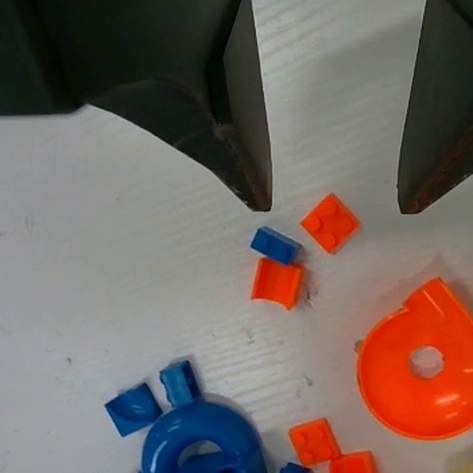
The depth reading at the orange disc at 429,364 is 7.6 in.
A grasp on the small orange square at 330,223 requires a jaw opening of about 0.7 in.
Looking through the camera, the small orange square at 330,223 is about 7.5 in away.
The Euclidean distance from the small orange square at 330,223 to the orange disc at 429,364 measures 2.5 in.
